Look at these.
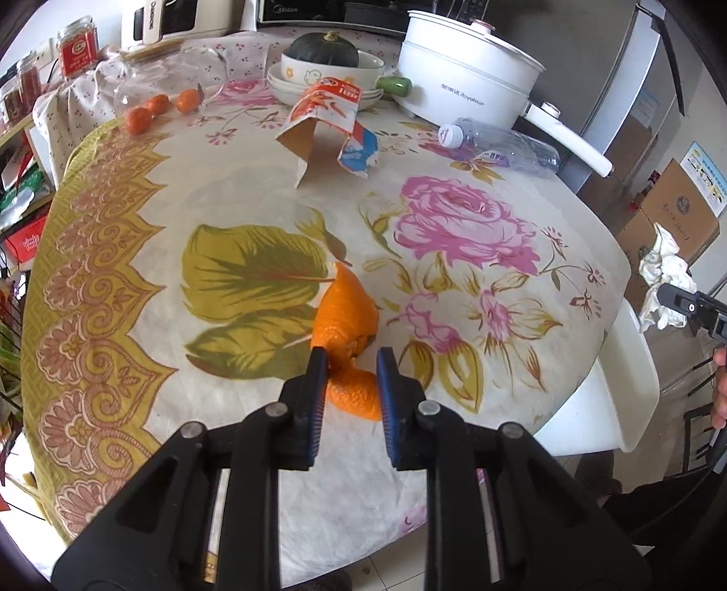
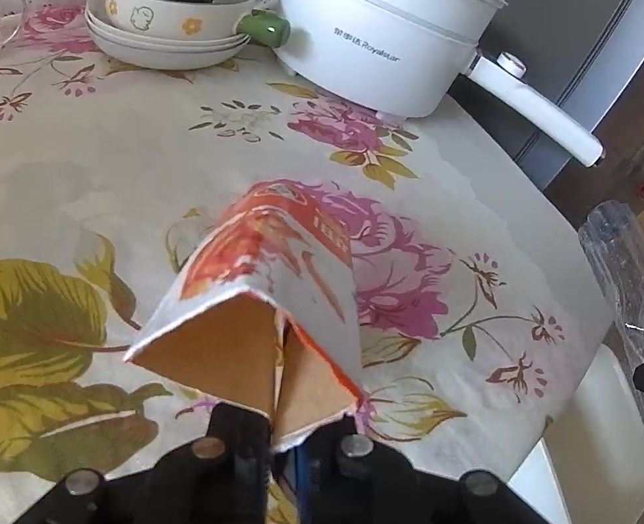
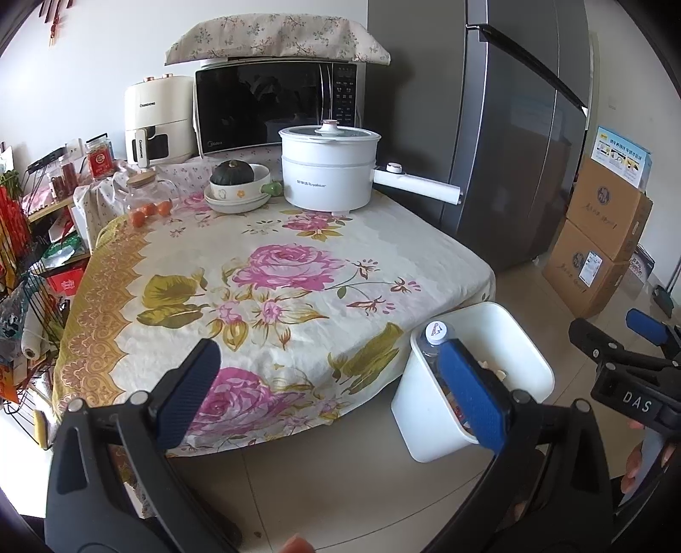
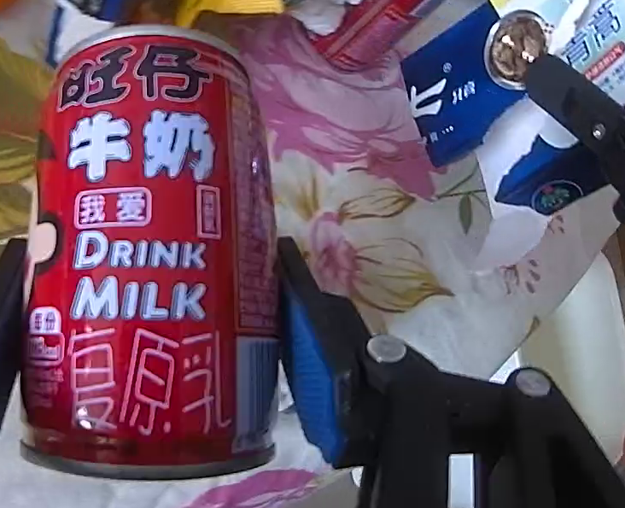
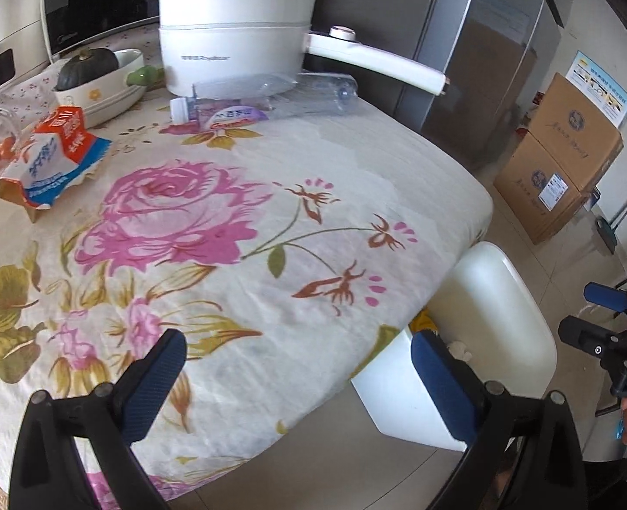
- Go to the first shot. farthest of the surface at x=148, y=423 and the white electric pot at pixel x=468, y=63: white electric pot at pixel x=468, y=63
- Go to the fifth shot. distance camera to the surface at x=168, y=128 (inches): 10
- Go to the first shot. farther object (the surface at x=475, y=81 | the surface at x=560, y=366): surface at x=475, y=81
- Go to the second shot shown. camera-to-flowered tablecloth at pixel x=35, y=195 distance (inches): 8
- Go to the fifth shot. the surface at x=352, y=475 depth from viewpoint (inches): 14
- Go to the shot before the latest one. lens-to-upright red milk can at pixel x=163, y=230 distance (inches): 3
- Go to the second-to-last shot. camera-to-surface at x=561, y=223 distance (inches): 15
